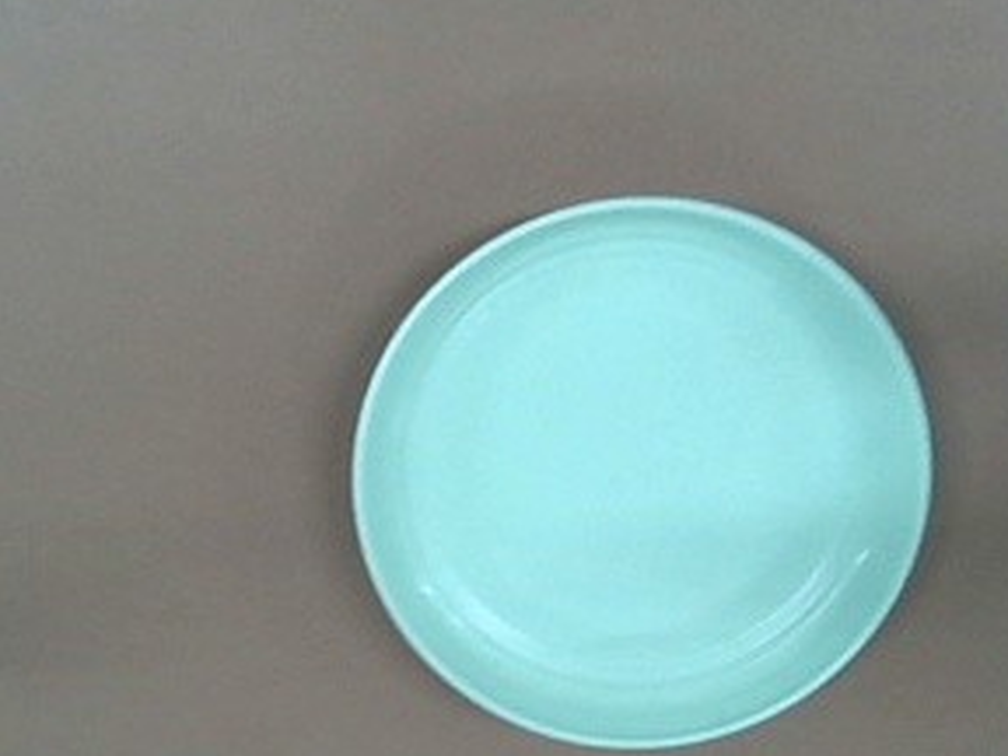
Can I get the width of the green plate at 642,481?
Approximately 19.8 cm.
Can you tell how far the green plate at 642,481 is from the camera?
Approximately 48.5 cm.
